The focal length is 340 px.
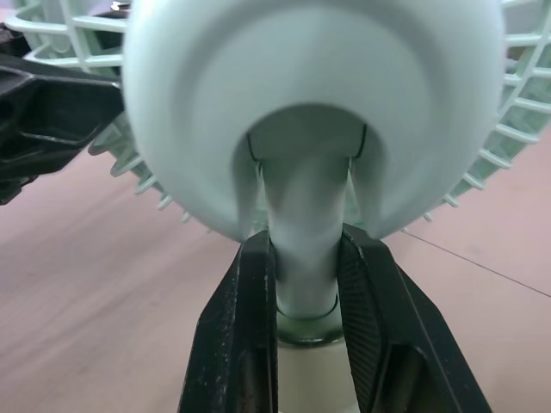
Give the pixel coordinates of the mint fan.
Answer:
(310, 103)

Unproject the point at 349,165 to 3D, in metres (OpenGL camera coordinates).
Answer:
(0.015, 0.009, -0.069)

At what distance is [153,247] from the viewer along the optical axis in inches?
11.10

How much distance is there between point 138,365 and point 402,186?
204mm

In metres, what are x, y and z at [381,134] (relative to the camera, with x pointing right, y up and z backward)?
(0.018, 0.012, -0.056)

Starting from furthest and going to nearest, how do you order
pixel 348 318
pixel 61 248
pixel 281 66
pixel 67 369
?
pixel 61 248 > pixel 67 369 > pixel 348 318 > pixel 281 66

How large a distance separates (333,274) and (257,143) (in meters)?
0.04

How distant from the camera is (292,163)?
66 millimetres

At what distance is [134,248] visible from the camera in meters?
0.28

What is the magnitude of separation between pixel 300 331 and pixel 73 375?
0.18 metres

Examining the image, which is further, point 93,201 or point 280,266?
point 93,201

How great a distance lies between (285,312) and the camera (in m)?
0.10

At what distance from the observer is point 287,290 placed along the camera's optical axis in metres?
0.09

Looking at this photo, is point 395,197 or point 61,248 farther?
point 61,248

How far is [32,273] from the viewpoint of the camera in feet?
0.91

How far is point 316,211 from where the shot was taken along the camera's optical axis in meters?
0.07

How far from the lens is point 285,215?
75 mm

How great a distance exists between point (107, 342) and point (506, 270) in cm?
26.3
